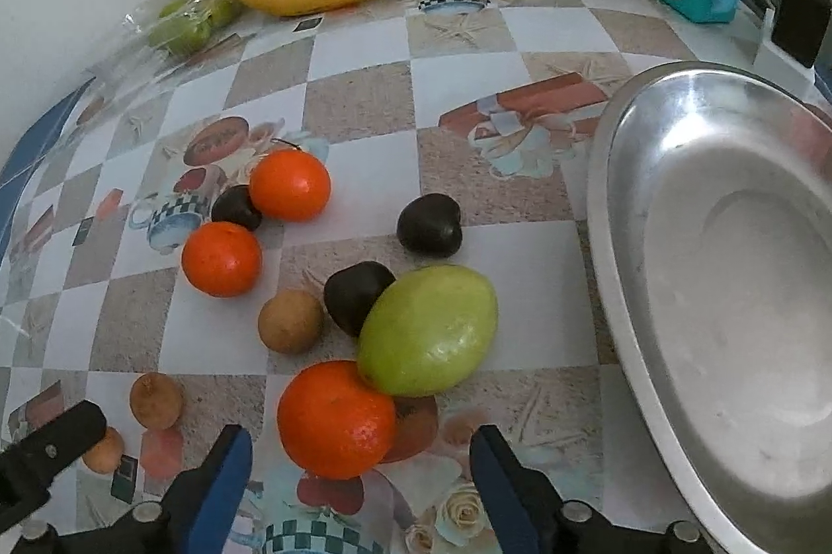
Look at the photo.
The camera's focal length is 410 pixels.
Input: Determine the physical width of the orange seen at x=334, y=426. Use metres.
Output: 0.038 metres
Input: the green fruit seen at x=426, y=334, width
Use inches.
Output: 1.5 inches
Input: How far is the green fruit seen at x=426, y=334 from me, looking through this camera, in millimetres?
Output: 115 millimetres
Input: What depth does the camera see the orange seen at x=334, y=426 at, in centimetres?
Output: 12.0 centimetres
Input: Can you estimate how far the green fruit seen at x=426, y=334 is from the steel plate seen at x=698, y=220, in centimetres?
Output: 14.0 centimetres
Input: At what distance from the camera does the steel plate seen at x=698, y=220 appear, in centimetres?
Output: 12.7 centimetres
